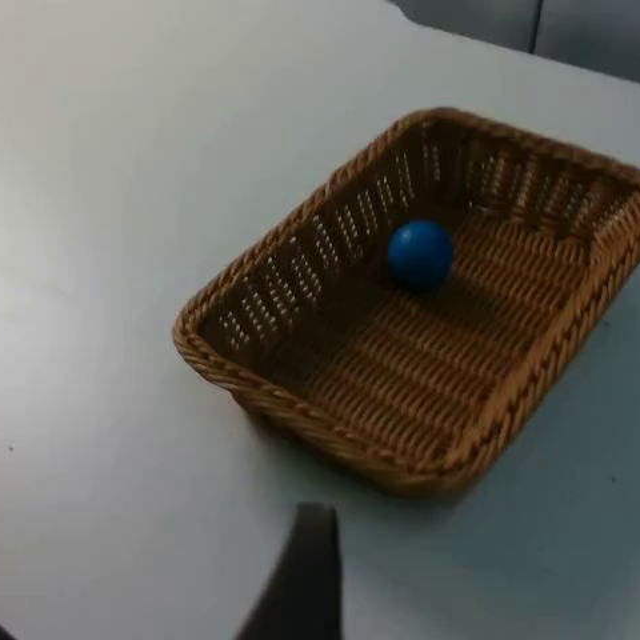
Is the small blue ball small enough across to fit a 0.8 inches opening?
No

